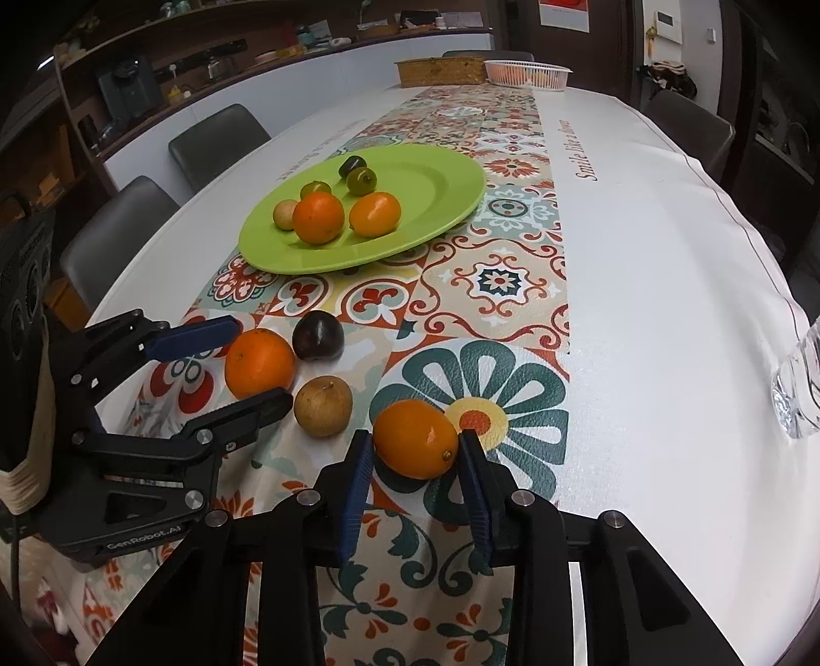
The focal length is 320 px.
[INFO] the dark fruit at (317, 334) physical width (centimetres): 2.8
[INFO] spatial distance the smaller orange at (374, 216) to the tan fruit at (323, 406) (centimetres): 13.8
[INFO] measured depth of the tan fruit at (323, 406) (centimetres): 12.9
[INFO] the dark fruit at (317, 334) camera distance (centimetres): 15.6
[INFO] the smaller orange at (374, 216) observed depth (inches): 8.0
